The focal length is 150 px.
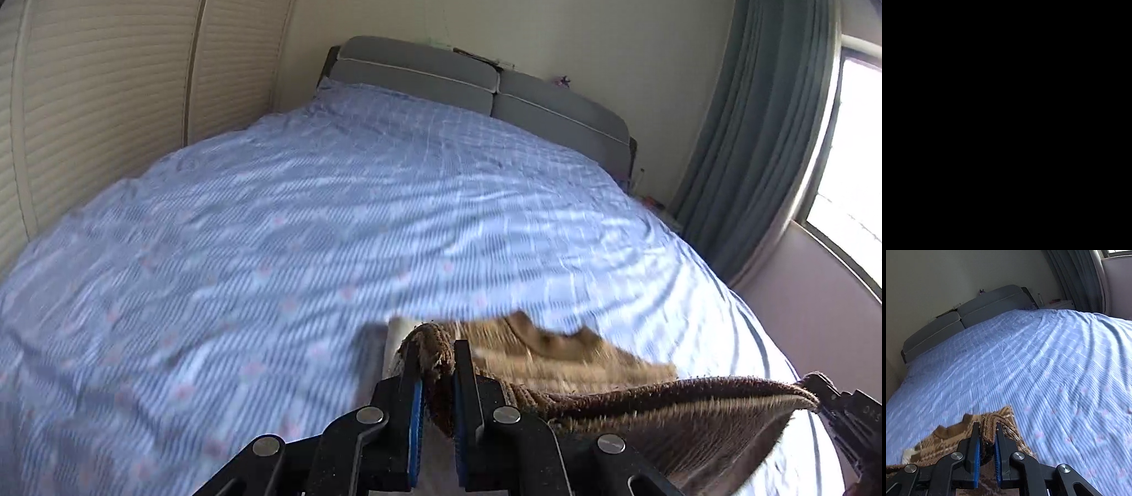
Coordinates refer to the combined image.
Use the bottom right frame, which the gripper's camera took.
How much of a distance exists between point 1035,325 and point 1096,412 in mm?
836

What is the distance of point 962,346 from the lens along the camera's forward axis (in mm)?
1243

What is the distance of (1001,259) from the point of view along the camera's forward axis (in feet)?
5.818

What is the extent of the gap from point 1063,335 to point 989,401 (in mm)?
479

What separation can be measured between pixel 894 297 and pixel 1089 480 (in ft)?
8.660

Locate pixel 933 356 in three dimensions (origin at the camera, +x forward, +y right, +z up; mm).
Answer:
(1380, -744, 181)

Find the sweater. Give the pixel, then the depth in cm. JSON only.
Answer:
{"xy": [945, 440], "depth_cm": 35.4}

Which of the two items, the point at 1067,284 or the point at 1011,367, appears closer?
the point at 1011,367

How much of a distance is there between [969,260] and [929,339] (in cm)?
129.2

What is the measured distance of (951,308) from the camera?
1874mm

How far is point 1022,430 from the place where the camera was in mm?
330

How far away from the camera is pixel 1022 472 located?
0.213 feet

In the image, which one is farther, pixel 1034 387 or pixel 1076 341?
pixel 1076 341

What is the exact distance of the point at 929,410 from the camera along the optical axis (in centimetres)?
53.3

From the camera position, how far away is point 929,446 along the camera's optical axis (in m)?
0.339

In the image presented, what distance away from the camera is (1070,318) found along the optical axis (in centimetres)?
88.3

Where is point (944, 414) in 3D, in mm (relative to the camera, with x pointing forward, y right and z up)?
(464, -212, -137)

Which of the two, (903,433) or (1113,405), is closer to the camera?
(1113,405)
